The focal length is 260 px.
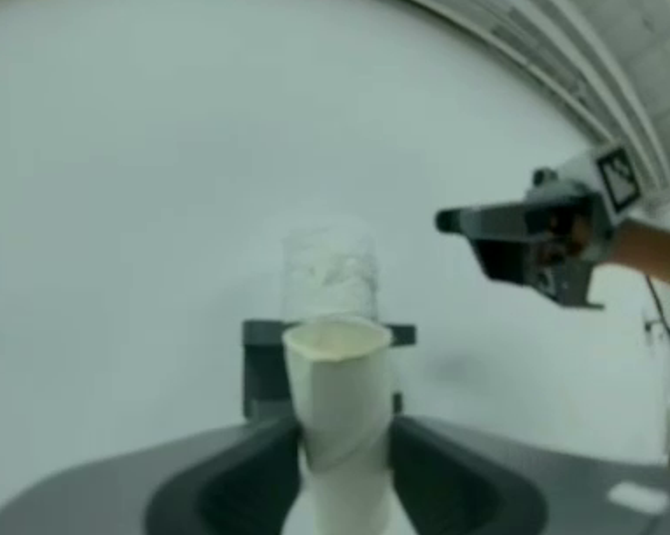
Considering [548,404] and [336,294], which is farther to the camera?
[548,404]

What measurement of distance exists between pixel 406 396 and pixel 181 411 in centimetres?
27.3

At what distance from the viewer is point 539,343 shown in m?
0.44

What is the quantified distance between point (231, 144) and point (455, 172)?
43.4 centimetres

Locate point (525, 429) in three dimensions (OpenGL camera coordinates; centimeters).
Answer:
(34.4, -28.8, -35.9)

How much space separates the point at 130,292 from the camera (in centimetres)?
25.8

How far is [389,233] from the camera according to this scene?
0.40 metres

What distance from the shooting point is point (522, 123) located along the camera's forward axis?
802mm

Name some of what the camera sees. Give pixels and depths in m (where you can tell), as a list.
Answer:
- roll (328, 271): 0.230 m
- tube (343, 429)

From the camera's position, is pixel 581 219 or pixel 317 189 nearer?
pixel 581 219

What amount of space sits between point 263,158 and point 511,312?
1.659 ft

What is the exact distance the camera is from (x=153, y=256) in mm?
280

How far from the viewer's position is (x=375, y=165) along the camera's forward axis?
442mm

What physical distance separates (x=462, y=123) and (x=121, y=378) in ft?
2.77

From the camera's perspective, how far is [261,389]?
0.26m

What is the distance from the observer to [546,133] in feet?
2.91

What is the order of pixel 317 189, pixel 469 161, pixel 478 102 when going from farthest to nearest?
pixel 478 102 → pixel 469 161 → pixel 317 189

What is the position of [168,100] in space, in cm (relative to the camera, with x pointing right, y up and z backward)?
(-27.2, 27.8, -36.0)
